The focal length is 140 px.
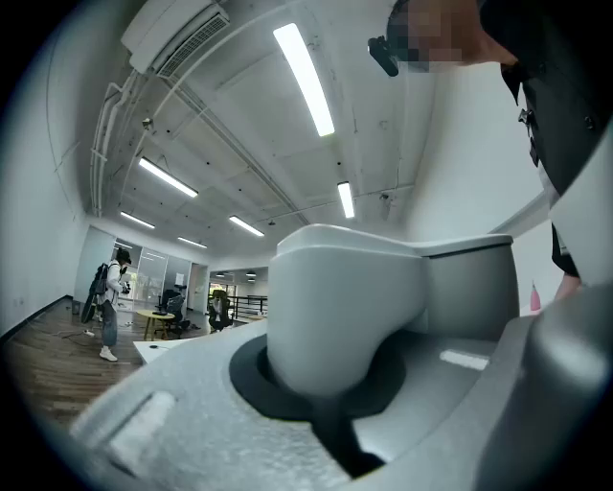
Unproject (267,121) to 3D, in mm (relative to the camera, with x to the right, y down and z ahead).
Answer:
(-554, -1665, 1606)

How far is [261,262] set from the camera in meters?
4.82

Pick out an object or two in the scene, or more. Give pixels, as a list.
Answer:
- handle (339,315)

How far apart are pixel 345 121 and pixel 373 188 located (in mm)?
1570

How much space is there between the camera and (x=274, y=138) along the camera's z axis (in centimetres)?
187.6

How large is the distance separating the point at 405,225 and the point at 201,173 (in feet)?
16.12

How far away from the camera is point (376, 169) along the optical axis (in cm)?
228.3

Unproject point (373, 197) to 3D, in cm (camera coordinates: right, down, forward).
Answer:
(147.8, -102.8, 304.2)

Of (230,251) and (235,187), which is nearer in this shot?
(235,187)

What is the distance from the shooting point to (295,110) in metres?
1.49

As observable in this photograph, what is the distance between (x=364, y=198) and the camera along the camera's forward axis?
10.170 feet

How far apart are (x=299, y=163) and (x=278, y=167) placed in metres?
0.39

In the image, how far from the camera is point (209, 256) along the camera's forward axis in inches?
213.71

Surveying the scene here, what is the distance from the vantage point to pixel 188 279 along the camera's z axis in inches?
178.24

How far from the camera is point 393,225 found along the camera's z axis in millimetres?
3696

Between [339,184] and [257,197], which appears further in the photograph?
[257,197]

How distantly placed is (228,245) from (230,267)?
2.981 ft

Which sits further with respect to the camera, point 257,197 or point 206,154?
point 257,197
